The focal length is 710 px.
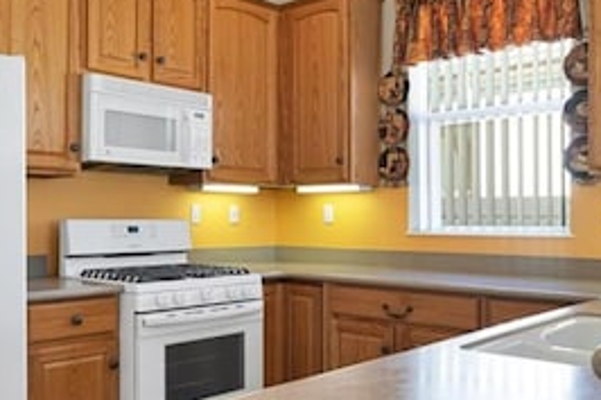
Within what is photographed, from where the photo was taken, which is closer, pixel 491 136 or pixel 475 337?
pixel 475 337

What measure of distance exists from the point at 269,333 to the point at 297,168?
94cm

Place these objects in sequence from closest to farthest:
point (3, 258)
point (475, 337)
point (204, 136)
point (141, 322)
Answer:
point (475, 337), point (3, 258), point (141, 322), point (204, 136)

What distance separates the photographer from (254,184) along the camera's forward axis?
3852mm

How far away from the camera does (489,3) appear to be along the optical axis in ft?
11.3

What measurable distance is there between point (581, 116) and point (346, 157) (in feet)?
3.70

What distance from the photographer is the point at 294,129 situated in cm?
391

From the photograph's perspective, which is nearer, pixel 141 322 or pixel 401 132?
pixel 141 322

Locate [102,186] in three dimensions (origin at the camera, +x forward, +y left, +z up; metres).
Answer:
(3.42, 0.99, 0.07)

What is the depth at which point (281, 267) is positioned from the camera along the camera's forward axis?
3999mm

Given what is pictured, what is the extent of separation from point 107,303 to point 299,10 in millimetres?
2027

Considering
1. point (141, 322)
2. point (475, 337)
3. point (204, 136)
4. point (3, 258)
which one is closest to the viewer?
point (475, 337)

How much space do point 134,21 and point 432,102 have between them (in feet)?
5.22

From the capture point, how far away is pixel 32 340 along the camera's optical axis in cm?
248

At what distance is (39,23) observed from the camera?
2867 millimetres

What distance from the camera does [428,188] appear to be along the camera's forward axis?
12.5ft

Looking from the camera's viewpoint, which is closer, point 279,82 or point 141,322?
point 141,322

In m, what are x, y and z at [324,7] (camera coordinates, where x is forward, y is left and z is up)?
(3.82, -0.11, 1.02)

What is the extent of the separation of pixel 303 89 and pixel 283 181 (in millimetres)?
521

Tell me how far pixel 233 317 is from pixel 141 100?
3.54ft

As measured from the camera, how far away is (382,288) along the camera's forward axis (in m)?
3.13

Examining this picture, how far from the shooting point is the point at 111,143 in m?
3.09

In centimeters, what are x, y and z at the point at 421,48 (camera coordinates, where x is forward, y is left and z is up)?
(366, -59, 76)
